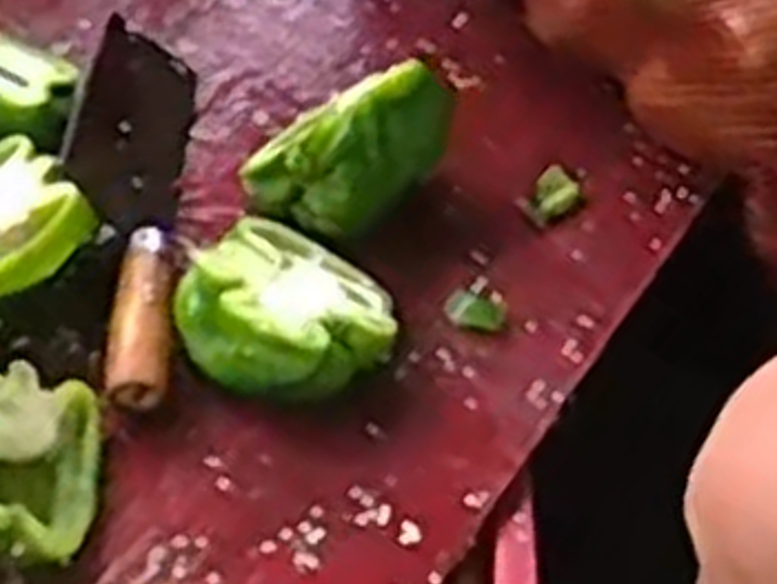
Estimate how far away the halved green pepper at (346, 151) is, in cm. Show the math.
Edge pixels: (264, 217), (444, 70)
Physical size ≈ 11.4 cm
Apparent size = √((444 - 264)² + (217 - 70)²) = 232 px
Focal length ≈ 1620 px
Depth = focal length · physical size / apparent size = 1620 · 11.4 / 232 = 79.6 cm
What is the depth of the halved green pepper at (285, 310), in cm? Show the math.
Edge pixels: (173, 312), (395, 312)
Physical size ≈ 10.1 cm
Apparent size = 395 - 173 = 222 px
Depth = focal length · physical size / apparent size = 1620 · 10.1 / 222 = 73.7 cm
